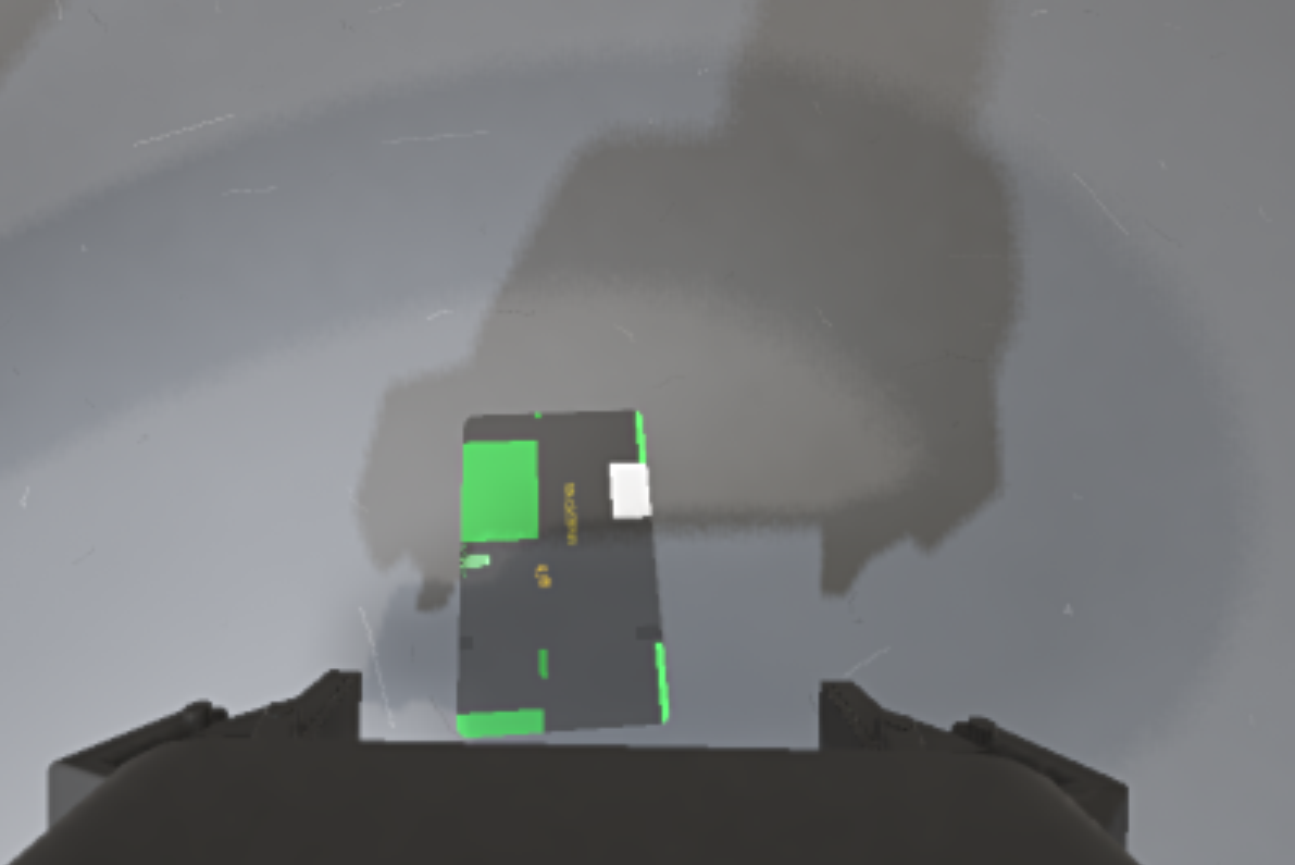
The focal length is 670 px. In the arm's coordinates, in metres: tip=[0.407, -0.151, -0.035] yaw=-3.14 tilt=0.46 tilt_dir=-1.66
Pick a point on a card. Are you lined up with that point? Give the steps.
Card: at (556, 576)
Where the gripper would land: (584, 715)
Gap right in the image ≈ -0.009 m
Gap up in the image ≈ 0.034 m
Image right, in the arm's axes = (cos(yaw), sin(yaw)) = (cos(-3.14), sin(-3.14)) = (-1.000, -0.002)
Image up, in the arm's axes = (-sin(yaw), cos(yaw)) = (0.002, -1.000)
Move = gap right * image right + gap up * image up = -0.009 * (-1.000, -0.002) + 0.034 * (0.002, -1.000) = (0.009, -0.034) m
Target = tip + move = (0.407, -0.151) + (0.009, -0.034) = (0.416, -0.185) m
Distance to move = sqrt(0.009^2 + (-0.034)^2) = 0.035 m
Lined up (within 0.02 m)? 0.035 >= 0.02, so no
